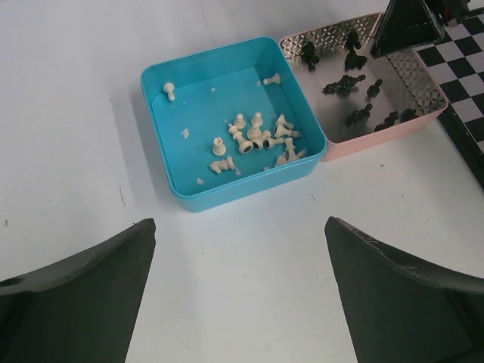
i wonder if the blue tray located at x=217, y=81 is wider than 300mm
Nope.
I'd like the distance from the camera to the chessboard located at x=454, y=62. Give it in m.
0.429m.
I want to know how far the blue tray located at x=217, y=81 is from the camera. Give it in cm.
42.6cm.
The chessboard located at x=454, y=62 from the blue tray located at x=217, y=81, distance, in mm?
349mm.
